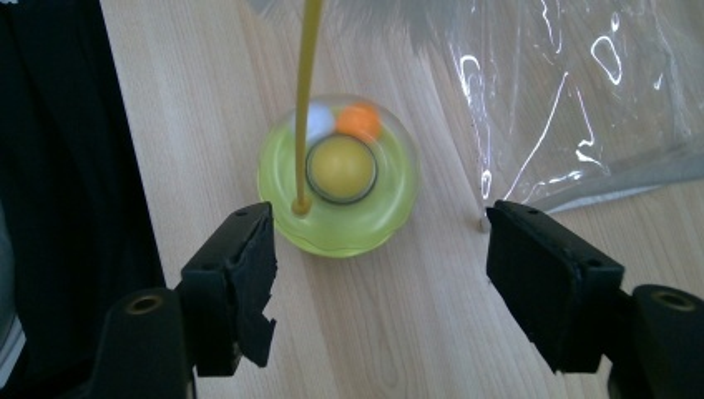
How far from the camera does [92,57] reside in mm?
302

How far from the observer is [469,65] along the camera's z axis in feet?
0.867

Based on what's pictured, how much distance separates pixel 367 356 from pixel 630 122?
266 millimetres

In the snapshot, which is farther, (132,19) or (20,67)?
(20,67)

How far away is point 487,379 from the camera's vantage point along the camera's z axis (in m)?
0.239

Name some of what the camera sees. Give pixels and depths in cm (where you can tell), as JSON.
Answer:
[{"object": "yellow ball", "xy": [341, 168], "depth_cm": 18.0}, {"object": "thin yellow stick", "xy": [306, 100]}, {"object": "orange ball", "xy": [359, 122], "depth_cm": 19.0}]

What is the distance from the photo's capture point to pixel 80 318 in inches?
11.29

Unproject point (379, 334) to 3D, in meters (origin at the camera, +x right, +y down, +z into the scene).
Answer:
(0.018, 0.087, 0.232)

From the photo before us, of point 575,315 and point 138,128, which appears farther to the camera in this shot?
point 138,128

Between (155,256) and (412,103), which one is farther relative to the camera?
(155,256)

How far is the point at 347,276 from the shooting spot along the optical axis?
233 mm

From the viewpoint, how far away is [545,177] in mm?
263

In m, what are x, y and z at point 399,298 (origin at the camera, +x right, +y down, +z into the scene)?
(0.031, 0.065, 0.237)

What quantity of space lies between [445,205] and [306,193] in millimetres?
110

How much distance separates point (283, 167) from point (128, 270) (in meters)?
0.205

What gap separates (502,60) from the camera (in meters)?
0.269

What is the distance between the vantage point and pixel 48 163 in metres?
0.292

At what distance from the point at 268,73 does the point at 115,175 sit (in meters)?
0.167
